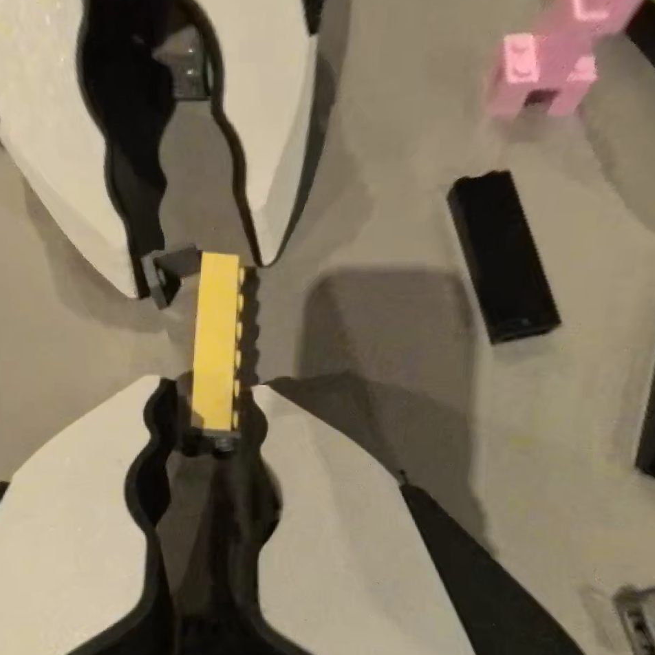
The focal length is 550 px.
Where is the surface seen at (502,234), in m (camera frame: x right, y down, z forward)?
(0.046, -0.023, 0.177)

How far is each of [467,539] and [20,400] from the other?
5.09 inches

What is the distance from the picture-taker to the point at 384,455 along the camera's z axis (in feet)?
0.519

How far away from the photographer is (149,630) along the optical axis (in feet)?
0.203

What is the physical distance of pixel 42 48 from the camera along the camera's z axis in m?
0.129

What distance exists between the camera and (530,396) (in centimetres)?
17.0

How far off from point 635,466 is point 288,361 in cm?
9.7

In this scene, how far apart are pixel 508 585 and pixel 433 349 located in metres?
0.097

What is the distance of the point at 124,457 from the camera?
91 mm

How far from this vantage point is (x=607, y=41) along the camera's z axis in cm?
21.5

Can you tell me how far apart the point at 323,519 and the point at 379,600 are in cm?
1.6

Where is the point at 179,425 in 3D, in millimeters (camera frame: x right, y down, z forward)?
(-42, 28, 149)

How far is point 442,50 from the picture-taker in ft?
0.686

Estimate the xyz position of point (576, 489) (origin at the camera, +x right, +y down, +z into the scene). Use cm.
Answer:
(6.5, 4.6, 16.1)

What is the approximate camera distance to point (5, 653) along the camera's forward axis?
54mm

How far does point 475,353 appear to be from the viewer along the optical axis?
173mm
